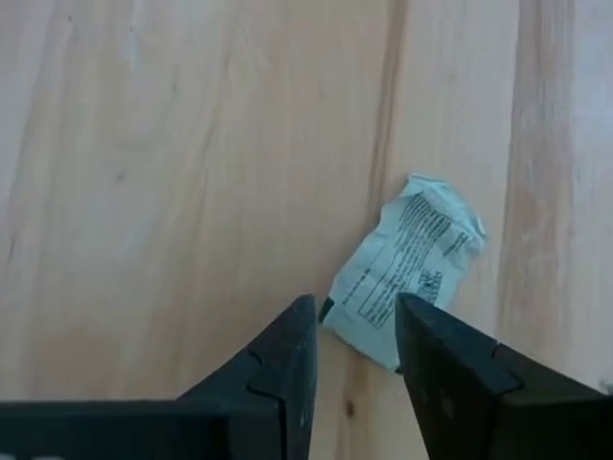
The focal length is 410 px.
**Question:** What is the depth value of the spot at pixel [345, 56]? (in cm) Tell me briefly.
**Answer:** 12.9 centimeters, roughly.

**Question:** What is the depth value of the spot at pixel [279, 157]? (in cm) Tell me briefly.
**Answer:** 12.0 centimeters, roughly.

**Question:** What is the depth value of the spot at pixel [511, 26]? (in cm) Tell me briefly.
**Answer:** 14.4 centimeters, roughly.

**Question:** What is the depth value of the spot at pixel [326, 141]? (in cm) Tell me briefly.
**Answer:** 12.4 centimeters, roughly.

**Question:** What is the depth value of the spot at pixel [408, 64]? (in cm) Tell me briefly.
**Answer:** 13.3 centimeters, roughly.

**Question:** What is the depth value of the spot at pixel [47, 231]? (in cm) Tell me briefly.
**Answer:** 10.5 centimeters, roughly.

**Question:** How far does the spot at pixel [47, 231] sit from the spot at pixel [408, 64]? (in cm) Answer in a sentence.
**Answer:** I get 11.6 centimeters.

